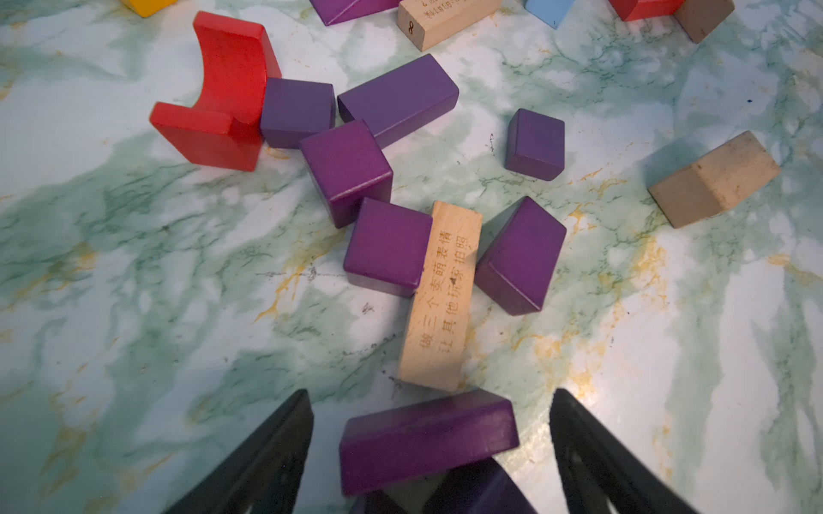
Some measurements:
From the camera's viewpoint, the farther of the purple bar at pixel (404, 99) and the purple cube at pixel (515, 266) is the purple bar.
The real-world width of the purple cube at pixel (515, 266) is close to 1.2 inches.
